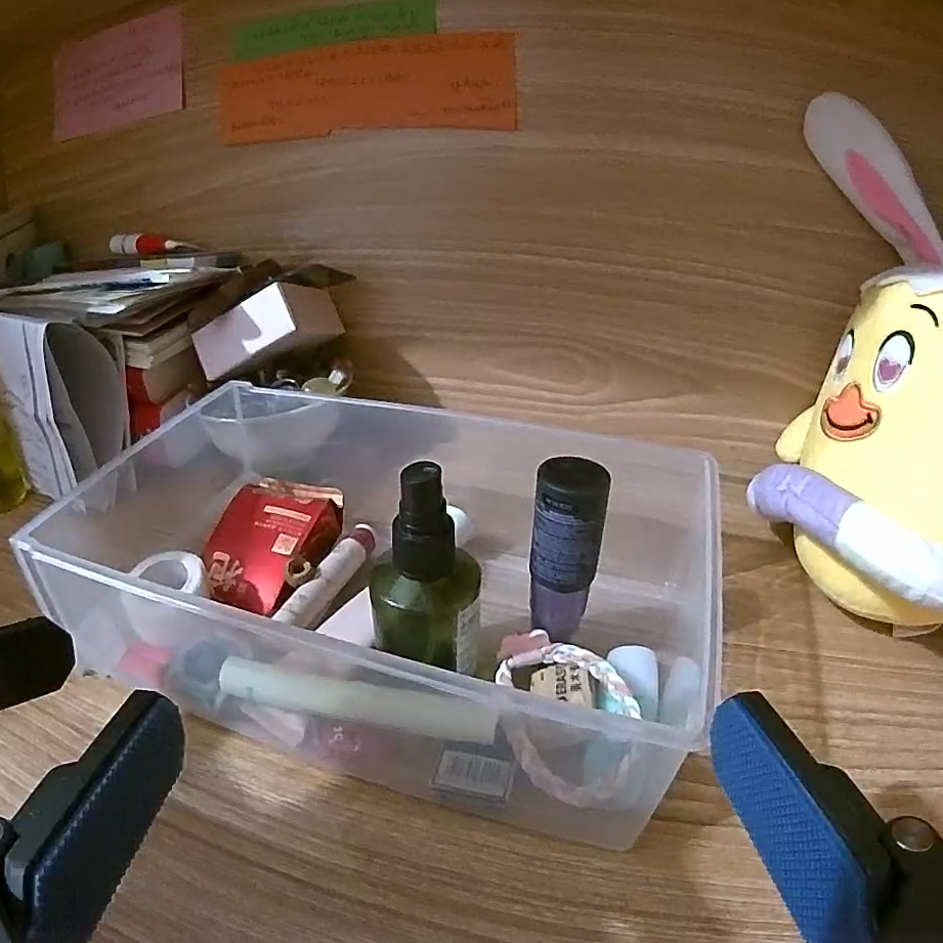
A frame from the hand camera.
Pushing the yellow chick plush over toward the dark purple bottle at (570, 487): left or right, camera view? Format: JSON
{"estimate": "left"}

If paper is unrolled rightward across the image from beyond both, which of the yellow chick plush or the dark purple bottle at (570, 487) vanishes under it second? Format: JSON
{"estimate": "the yellow chick plush"}

